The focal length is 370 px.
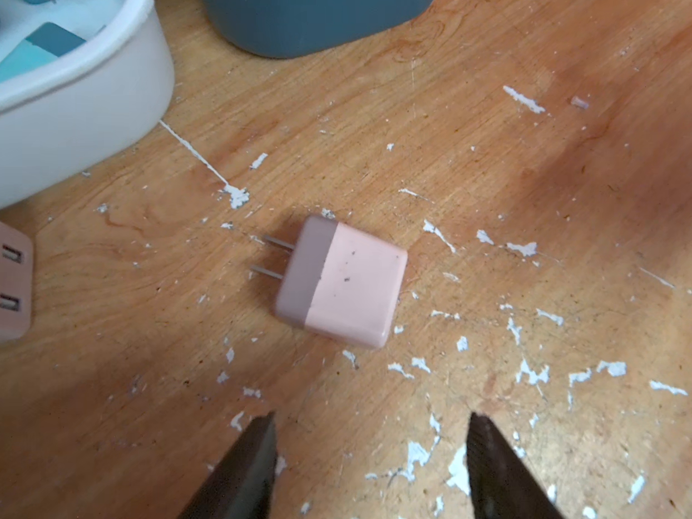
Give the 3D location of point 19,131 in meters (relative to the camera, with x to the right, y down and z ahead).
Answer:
(-0.110, -0.041, 0.129)

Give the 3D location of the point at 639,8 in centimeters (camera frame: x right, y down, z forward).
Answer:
(21.4, -17.1, 24.4)

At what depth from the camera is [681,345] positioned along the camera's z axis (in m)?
0.181

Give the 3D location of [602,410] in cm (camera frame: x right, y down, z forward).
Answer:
(11.6, 6.3, 16.9)

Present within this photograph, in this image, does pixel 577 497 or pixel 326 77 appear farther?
pixel 326 77

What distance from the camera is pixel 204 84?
0.636 ft

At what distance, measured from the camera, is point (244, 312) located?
16.7 cm

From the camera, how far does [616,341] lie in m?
0.178

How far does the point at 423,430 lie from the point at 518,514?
0.097m

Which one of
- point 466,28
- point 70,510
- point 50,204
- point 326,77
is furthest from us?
point 466,28

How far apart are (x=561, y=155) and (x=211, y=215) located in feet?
0.627

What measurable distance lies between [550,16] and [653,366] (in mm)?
210

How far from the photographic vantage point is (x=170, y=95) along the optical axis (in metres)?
0.178

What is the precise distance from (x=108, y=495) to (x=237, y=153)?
13.7 cm

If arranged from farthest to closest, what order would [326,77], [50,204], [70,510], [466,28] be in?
[466,28]
[326,77]
[50,204]
[70,510]

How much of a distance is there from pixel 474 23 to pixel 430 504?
247 millimetres

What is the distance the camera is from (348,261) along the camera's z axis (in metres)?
0.149

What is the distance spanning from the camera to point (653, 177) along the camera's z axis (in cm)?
20.6

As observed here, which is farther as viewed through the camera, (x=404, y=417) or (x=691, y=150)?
(x=691, y=150)

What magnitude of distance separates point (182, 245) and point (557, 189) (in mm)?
193

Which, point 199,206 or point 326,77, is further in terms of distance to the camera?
point 326,77

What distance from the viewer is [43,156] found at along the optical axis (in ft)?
0.478

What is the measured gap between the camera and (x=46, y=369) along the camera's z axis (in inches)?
6.11
